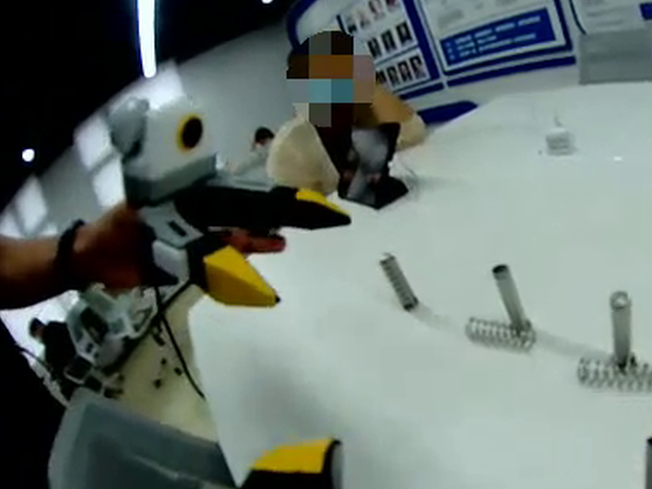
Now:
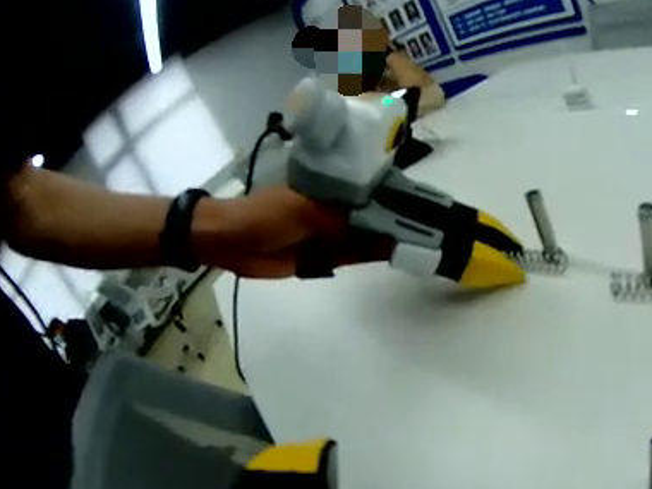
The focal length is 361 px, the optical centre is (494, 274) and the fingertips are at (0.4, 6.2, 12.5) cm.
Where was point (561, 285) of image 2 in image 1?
[527, 364]
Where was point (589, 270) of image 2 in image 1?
[556, 348]
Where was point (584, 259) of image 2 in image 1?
[551, 335]
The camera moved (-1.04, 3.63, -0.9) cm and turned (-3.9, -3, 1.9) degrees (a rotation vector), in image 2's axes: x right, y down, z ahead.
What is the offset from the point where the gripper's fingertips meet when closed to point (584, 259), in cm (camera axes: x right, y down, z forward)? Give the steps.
In image 1: (551, 335)
Lens distortion: small
With the camera's turn undone = (551, 335) rotated by (3.9, 3, -1.9) degrees = (572, 308)
Parallax in y = 308 − 259 = 49 px
Pixels from centre = 308 − 274 = 34 px
Depth = (focal length × move down − pixels from centre × move ahead) / parallax = (361 × 3.63 − 34 × (-0.9)) / 49 = (1310.43 − (-30.6)) / 49 = 1341.03 / 49 = 27.4 cm
Right of the camera = (x − centre x) × depth / focal length = (584 − 494) × 27.4 / 361 = 6.8 cm
Down from the camera = (y − centre y) × depth / focal length = (259 − 274) × 27.4 / 361 = -1.1 cm
Offset = (right, down, depth) − fingertips = (6.8, -1.1, 27.4) − (0.4, 6.2, 12.5) = (6.4, -7.3, 14.9) cm
Between the fingers? no
